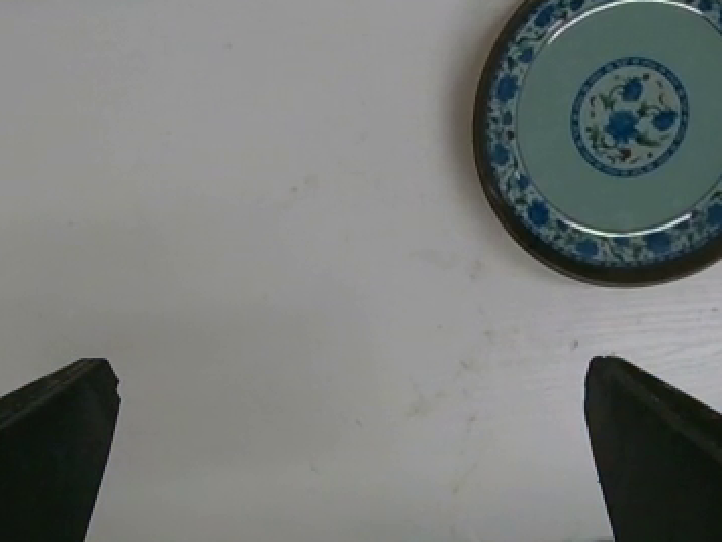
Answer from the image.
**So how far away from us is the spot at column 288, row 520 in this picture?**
The camera is 0.424m from the spot at column 288, row 520.

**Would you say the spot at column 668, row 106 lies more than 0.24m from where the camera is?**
yes

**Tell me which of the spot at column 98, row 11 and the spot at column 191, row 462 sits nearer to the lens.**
Looks like the spot at column 98, row 11.

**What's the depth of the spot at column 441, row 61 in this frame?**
Estimated at 0.363m.

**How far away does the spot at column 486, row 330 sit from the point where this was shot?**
Maybe 0.396m.

